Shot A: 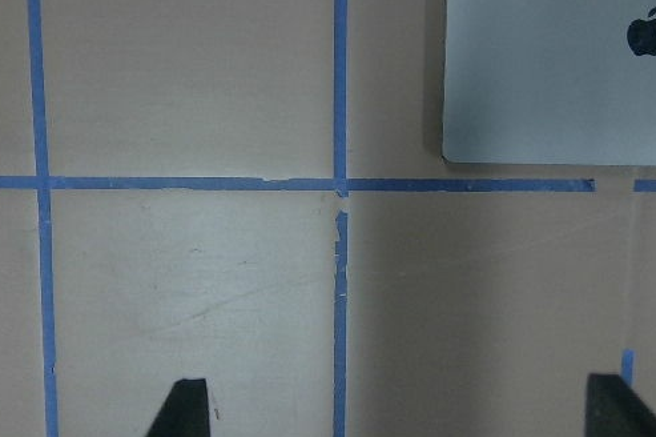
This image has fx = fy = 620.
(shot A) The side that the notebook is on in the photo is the right.
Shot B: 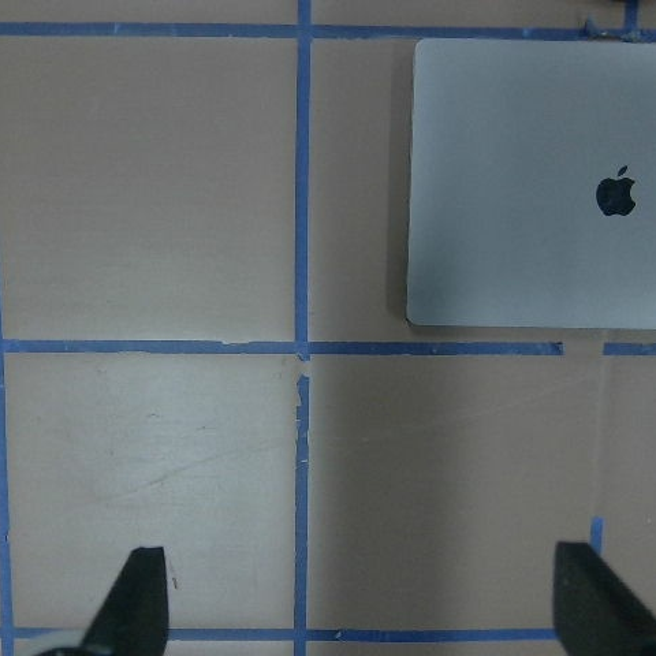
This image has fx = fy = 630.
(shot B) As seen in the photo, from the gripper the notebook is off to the right.
